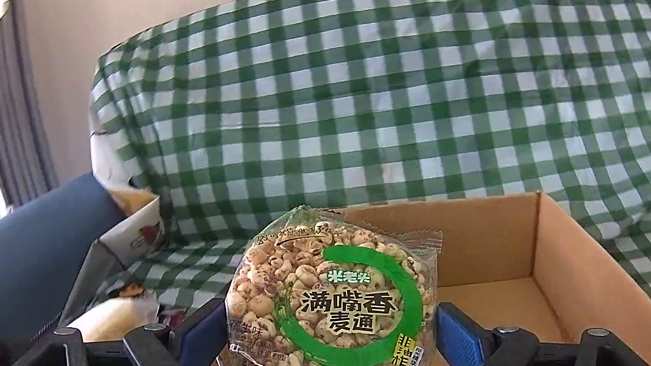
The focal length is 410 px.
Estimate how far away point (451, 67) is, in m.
0.59
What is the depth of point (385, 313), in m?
0.12
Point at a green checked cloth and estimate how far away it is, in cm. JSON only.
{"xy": [620, 94], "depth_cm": 53.3}
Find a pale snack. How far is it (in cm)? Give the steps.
Pixel: (331, 303)
Endpoints: (227, 309), (433, 315)
Size in pixels = √((433 − 227)² + (315 − 309)²) = 206 px
Actual size ≈ 6.3 cm
Distance = focal length × actual size ÷ size in pixels = 410 × 6.3 ÷ 206 = 12.5 cm
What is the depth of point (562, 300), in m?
0.33
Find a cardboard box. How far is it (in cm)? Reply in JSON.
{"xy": [516, 262], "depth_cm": 40.9}
